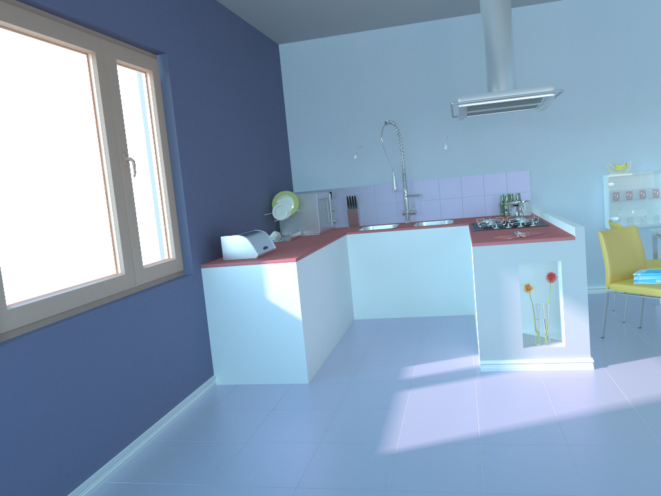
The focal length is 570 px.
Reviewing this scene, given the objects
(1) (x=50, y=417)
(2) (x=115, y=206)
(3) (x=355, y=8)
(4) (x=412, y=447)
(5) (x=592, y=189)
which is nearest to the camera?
(1) (x=50, y=417)

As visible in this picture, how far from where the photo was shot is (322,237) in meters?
4.51

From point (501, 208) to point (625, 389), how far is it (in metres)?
2.27

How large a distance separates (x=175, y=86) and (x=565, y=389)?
270cm

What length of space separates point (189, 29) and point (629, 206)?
145 inches

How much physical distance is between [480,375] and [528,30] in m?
3.14

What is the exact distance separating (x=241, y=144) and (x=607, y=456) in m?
3.10

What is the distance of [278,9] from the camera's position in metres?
4.30

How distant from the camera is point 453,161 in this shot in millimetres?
5134

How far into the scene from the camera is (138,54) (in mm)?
3016

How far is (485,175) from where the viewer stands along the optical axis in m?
5.08

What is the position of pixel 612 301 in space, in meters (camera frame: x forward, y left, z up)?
(4.66, -2.30, -0.44)

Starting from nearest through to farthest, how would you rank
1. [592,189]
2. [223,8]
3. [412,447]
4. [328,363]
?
1. [412,447]
2. [328,363]
3. [223,8]
4. [592,189]

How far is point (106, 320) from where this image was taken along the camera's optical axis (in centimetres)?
253

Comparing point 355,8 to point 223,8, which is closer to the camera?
point 223,8

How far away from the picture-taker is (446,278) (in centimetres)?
468

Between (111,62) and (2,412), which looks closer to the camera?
(2,412)

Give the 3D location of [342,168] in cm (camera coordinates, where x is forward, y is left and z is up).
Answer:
(536, -11, 74)

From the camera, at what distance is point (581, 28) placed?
477 centimetres

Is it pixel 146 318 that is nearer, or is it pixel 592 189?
pixel 146 318

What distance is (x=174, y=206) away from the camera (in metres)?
3.28

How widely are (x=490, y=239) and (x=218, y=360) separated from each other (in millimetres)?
1796

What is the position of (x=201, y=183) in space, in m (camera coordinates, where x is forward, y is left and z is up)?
(3.55, 0.80, 0.40)
